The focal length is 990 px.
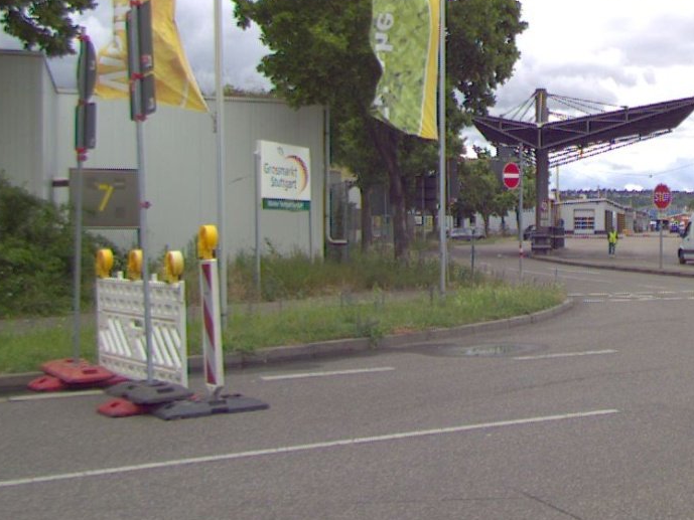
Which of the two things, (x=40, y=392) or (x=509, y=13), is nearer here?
(x=40, y=392)

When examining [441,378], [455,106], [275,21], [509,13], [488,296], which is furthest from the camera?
[275,21]

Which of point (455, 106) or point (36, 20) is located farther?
point (455, 106)

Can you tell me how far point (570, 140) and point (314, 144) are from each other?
35792 millimetres

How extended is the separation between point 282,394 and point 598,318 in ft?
24.2

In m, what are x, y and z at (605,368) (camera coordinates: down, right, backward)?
(1.08, 2.64, -9.92)

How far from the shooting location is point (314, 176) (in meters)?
25.3

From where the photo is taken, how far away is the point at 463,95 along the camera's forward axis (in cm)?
2542

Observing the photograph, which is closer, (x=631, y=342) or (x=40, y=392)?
(x=40, y=392)

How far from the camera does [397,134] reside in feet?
106

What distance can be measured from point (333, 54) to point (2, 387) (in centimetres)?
1373

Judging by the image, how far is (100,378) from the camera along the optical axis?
935cm

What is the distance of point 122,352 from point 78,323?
323cm

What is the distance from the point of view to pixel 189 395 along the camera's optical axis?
28.8 feet

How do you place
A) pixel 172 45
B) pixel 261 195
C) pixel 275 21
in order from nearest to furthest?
pixel 172 45 → pixel 261 195 → pixel 275 21

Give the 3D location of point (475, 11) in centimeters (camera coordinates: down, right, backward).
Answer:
(-552, 298, -2262)

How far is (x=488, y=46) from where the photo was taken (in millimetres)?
23056

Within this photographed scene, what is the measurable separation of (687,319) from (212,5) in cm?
814

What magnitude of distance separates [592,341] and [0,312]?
341 inches

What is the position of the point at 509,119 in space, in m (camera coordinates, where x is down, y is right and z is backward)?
(-7.55, 9.00, -54.47)

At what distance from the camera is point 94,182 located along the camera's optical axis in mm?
20917

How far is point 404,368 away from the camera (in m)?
10.4

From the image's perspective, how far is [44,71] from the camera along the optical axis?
22166 millimetres
